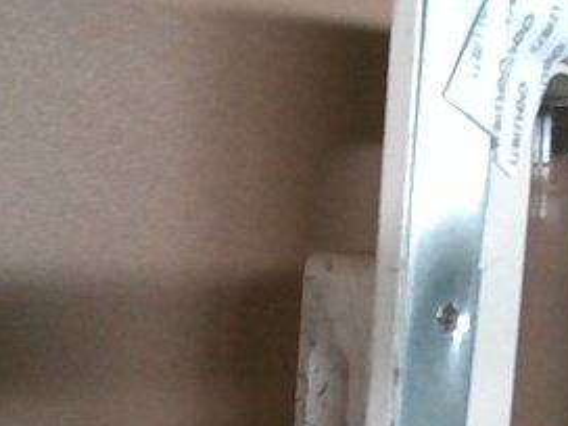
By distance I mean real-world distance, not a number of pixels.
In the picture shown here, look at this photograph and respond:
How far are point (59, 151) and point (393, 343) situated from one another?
116 mm

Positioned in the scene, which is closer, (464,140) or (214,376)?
(464,140)

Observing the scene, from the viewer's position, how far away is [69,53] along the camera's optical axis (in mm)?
213

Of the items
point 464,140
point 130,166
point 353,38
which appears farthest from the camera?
point 353,38

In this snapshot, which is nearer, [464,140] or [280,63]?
[464,140]

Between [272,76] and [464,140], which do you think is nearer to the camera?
[464,140]

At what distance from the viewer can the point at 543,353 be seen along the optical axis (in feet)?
0.87

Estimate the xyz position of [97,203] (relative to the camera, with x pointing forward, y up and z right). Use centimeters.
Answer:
(21.5, 0.2, -4.7)

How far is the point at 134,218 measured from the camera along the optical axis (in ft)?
0.72

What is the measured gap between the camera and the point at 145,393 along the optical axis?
0.717ft

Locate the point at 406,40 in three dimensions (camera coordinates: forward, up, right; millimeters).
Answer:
(135, 28, 20)

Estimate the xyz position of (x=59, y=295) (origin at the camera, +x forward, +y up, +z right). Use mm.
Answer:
(211, -22, -57)

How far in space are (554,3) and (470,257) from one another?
57mm

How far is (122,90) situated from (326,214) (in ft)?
0.21

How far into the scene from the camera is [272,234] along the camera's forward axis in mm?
232

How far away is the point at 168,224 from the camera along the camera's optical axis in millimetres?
221

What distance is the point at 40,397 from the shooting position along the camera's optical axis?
0.686 feet

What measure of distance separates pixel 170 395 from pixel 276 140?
7.7 cm

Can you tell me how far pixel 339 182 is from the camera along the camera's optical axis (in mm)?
239

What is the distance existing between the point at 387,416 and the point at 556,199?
0.512ft

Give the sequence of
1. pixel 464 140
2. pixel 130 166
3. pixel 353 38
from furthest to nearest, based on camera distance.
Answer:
pixel 353 38 > pixel 130 166 > pixel 464 140

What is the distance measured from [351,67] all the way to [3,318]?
11.8 centimetres

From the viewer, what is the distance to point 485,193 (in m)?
0.14
